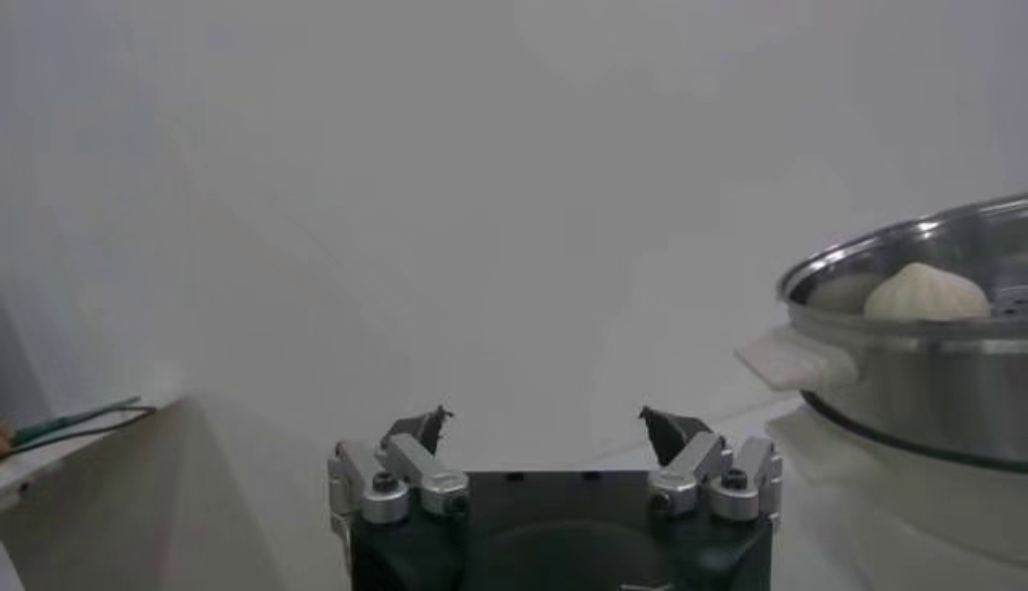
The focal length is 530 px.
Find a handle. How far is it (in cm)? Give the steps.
Location: (797, 363)
Edge pixels: (739, 358), (852, 358)
Span in the image = 852 - 739 = 113 px
Physical span: about 7.0 cm
Depth = focal length * physical span / span in the image = 530 * 7.0 / 113 = 32.8 cm
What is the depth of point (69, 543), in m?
0.744
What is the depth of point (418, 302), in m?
0.675
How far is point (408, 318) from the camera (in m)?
0.680
